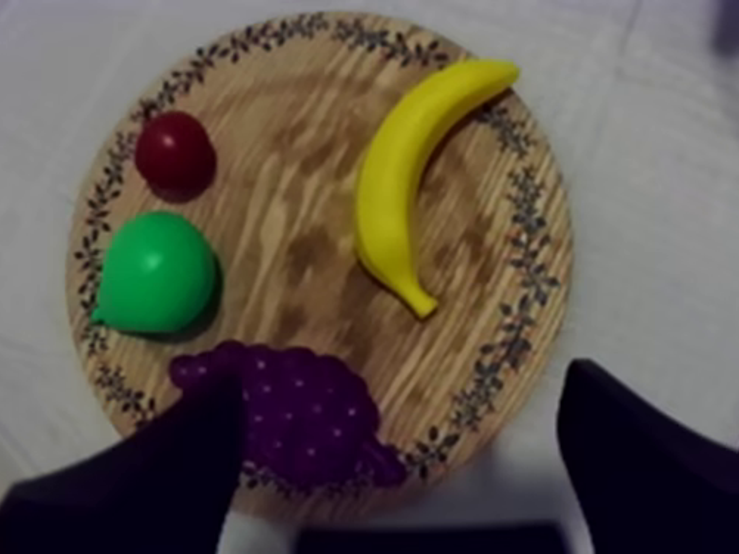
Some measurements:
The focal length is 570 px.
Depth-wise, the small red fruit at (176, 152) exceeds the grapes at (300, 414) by 0.060 meters.
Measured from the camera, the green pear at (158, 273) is 0.302 meters away.
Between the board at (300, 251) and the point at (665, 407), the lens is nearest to the point at (665, 407).
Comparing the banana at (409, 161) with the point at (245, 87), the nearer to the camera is the banana at (409, 161).
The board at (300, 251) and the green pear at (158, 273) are 0.090 meters apart.
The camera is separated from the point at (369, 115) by 0.367 meters.
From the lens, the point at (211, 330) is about 0.346 meters away.
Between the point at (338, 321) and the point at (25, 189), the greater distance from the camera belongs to the point at (25, 189).
